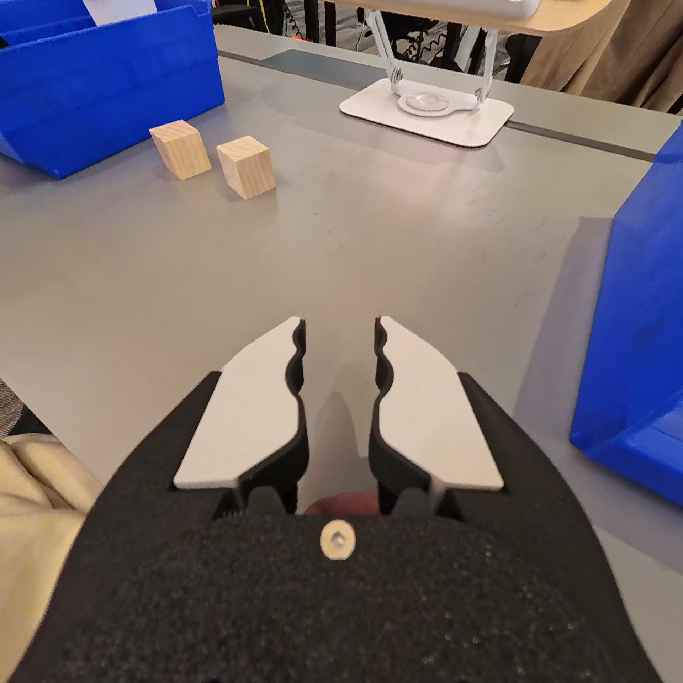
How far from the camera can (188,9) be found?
34.2 cm

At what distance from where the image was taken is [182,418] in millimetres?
76

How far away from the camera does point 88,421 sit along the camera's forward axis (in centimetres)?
17.6

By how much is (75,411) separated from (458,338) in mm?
258

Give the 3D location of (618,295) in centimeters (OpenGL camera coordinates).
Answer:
(18.6, 3.1, -19.2)

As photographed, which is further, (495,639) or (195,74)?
(195,74)

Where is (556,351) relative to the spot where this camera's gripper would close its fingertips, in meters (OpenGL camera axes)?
(0.154, -0.017, -0.061)

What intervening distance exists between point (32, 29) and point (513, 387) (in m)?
0.702

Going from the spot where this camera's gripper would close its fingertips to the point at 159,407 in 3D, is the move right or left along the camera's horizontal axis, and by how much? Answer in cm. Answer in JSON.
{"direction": "left", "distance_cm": 11.5}

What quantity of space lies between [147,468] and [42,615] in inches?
8.59

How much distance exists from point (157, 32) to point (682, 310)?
533mm

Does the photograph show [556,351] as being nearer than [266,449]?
No

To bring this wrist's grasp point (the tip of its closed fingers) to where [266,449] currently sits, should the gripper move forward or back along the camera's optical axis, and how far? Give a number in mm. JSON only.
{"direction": "back", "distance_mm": 75}

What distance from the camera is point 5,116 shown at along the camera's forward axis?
0.264m

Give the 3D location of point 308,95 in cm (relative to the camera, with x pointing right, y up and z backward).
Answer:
(-5.4, 39.5, -46.1)

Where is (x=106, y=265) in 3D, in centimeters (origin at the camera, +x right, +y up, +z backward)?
(-20.4, 6.6, -24.9)

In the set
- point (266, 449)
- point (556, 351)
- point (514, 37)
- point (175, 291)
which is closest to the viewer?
point (266, 449)

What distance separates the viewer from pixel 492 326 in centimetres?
21.7

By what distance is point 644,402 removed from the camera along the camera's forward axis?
118 mm

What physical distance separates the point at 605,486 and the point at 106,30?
568 millimetres

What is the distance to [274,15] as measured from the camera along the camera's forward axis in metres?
1.218

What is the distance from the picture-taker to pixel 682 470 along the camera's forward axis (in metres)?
0.117

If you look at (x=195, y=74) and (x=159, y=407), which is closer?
(x=159, y=407)

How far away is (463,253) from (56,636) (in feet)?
0.965

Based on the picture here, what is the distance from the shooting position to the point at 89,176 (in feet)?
1.075

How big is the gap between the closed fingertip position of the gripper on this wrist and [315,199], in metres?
0.218

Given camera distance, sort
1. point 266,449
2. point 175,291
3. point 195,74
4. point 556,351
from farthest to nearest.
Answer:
point 195,74
point 175,291
point 556,351
point 266,449
